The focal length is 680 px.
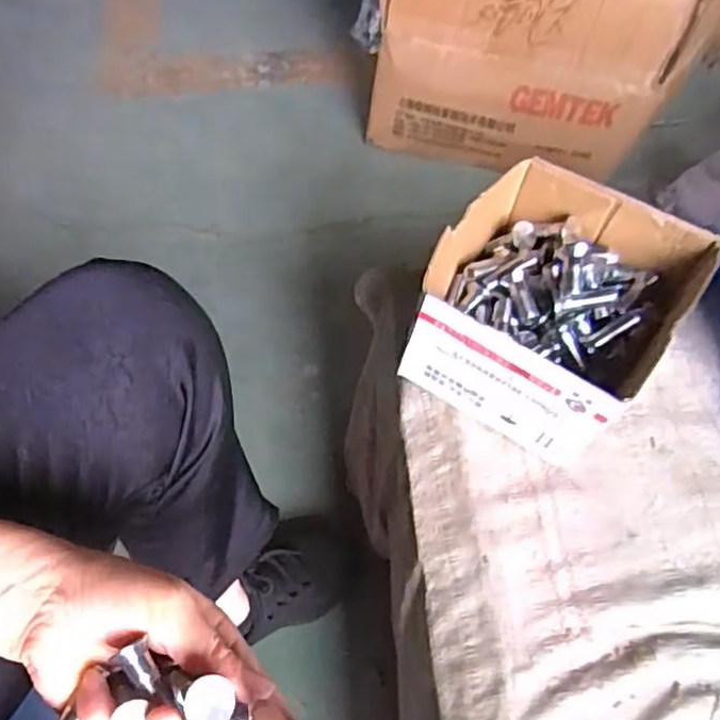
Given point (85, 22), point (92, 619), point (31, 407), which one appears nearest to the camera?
point (92, 619)

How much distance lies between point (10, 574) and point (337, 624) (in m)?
0.477

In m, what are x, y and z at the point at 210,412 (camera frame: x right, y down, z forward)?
(-0.092, 0.033, 0.398)

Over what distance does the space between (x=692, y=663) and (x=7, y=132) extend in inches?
45.80

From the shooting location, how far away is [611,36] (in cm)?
97.1

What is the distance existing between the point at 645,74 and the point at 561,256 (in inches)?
23.65

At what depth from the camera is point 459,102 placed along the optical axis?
1.053 m

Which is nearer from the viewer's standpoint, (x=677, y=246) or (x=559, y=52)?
(x=677, y=246)

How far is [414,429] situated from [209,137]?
0.816 meters

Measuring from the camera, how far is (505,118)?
3.409 feet

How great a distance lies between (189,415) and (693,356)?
372mm

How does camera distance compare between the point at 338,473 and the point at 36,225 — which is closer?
the point at 338,473

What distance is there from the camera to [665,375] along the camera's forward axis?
54.6 cm

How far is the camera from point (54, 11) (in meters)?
1.270

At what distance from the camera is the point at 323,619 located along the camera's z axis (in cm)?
67.8

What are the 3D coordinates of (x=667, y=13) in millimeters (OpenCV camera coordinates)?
(328, -375, 953)

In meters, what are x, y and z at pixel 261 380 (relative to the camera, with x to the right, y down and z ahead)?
(-0.135, 0.033, 0.885)

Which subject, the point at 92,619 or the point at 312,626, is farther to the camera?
the point at 312,626

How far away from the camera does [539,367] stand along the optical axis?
1.404ft

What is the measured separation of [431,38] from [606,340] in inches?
26.60

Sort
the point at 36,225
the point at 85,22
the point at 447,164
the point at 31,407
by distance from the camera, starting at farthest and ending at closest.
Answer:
the point at 85,22, the point at 447,164, the point at 36,225, the point at 31,407

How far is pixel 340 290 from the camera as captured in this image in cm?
100.1

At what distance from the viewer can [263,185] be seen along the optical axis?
110.5 cm
